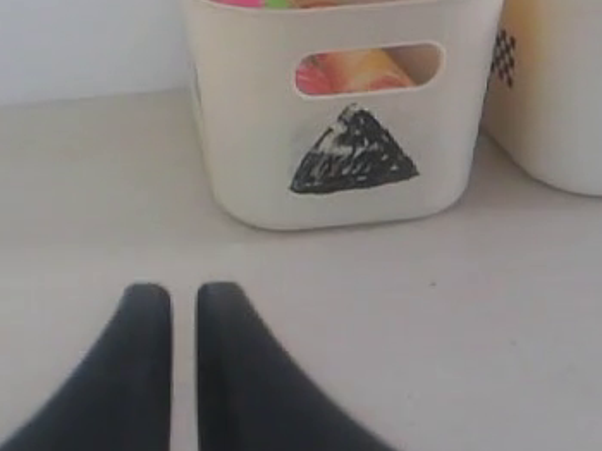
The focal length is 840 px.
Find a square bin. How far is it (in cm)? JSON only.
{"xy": [578, 98], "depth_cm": 48.1}
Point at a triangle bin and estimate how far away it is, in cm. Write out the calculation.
Pixel: (239, 126)
Endpoints: (193, 76), (491, 49)
Size in the image = sqrt((491 - 193)**2 + (76 - 49)**2) = 299 px
Actual size ~ 16.1 cm
Distance = focal length * actual size / size in the image = 840 * 16.1 / 299 = 45.2 cm
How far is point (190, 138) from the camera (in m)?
0.627
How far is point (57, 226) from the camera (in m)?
0.531
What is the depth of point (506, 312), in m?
0.432
